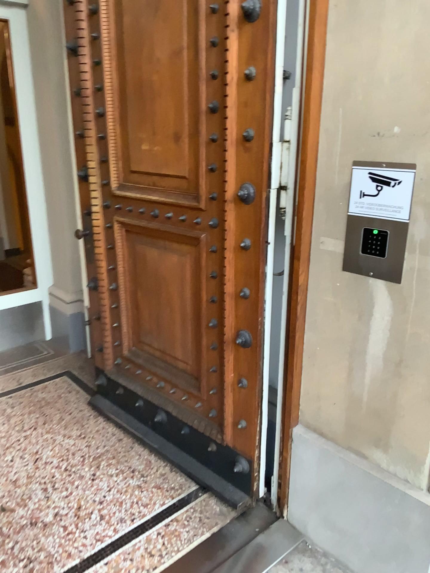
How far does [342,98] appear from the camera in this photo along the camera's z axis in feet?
4.81

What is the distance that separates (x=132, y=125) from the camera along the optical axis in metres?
2.12

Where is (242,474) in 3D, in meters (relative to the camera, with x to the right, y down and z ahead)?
(0.12, 0.85, 2.08)

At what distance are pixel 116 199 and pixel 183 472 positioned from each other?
52.3 inches

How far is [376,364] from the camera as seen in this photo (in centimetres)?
155

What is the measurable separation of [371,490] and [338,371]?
0.41 meters

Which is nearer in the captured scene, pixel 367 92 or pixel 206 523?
pixel 367 92

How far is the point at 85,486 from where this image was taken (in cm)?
215

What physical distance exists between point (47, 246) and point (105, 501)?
78.7 inches

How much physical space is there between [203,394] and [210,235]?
28.8 inches

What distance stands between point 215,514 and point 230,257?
1.09 meters

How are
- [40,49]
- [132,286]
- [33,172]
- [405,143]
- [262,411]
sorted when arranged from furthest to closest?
[33,172], [40,49], [132,286], [262,411], [405,143]

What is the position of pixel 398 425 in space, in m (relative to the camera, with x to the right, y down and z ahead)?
(0.59, 0.47, 1.54)

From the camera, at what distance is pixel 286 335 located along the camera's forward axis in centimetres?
177

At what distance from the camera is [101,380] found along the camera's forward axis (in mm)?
3006

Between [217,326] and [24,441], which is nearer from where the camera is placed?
[217,326]

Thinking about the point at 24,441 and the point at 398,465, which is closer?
the point at 398,465

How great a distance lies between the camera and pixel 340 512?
68.9 inches

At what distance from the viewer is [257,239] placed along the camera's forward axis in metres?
1.71

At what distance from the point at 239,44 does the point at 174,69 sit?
14.7 inches

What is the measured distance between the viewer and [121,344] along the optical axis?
251 cm

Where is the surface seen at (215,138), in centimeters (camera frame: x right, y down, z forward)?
(0, -53, 180)

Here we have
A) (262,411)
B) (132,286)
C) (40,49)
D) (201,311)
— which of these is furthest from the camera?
(40,49)
